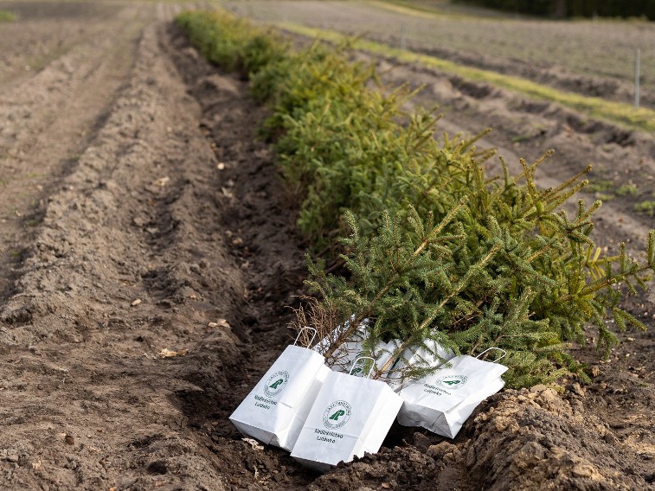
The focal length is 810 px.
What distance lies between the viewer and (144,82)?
16081mm

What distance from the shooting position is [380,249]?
4.79 m

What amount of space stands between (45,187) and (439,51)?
1690cm

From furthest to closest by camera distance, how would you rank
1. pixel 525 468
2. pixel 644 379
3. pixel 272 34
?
pixel 272 34 → pixel 644 379 → pixel 525 468

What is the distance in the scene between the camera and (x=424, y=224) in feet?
18.0

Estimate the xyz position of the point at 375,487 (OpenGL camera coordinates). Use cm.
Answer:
(22, -112, -374)

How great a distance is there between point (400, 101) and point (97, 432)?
17.6 ft

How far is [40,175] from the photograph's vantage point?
9436mm

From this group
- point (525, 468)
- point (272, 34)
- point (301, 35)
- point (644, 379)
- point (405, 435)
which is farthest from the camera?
point (301, 35)

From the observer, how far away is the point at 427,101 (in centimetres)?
1510

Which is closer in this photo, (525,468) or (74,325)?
(525,468)

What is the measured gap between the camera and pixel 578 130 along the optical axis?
11.9 m

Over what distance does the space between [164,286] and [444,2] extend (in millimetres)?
56914

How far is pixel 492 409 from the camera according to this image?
4116 millimetres

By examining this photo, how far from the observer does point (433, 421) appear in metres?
4.21

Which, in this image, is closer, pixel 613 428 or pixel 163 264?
pixel 613 428

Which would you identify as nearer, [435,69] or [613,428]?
[613,428]

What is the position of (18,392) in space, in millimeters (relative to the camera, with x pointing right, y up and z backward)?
(-1754, -833, -4576)

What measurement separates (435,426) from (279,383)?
0.85m

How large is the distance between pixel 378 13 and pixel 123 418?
4816cm

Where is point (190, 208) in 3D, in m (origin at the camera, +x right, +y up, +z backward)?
(-1.39, 0.37, -8.20)

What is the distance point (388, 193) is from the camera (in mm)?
5967

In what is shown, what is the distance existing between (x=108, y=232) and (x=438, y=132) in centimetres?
613
